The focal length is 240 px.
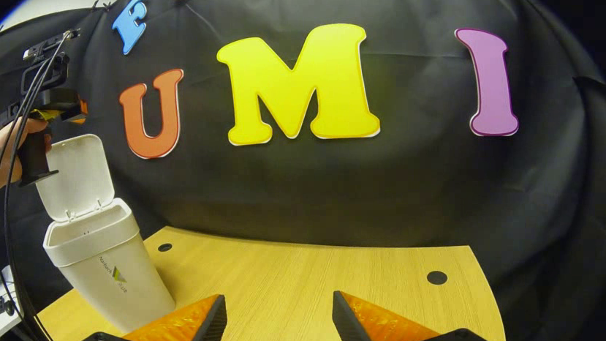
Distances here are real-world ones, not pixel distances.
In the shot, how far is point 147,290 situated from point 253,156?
1.371 ft

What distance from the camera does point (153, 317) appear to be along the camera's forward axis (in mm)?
320

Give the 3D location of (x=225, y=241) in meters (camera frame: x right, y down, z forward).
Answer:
(-0.241, 0.249, 0.674)

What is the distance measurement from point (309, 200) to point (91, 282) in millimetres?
520

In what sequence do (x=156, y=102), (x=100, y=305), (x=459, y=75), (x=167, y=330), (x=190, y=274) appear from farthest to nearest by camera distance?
(x=156, y=102)
(x=190, y=274)
(x=459, y=75)
(x=100, y=305)
(x=167, y=330)

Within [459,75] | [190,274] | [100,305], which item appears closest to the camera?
[100,305]

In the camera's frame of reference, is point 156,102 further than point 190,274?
Yes

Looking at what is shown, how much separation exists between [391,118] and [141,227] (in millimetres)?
892

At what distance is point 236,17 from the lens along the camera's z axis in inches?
19.03

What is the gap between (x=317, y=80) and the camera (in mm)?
474

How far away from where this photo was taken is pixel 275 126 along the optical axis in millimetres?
521

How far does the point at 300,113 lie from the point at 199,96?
27.7 centimetres

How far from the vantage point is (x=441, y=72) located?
40.4cm

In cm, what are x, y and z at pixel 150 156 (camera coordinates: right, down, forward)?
(-47.1, -6.3, 62.1)

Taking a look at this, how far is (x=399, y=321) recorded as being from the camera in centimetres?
9.2

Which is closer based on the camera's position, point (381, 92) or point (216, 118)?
point (381, 92)

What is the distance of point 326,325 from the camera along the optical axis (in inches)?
13.80

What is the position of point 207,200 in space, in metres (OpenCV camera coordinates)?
(-0.273, 0.095, 0.624)

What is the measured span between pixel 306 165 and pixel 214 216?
342mm

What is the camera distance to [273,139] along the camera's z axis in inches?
20.90

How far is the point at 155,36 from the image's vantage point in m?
0.531

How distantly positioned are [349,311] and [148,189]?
0.775m

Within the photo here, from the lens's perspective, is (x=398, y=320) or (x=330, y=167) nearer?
(x=398, y=320)
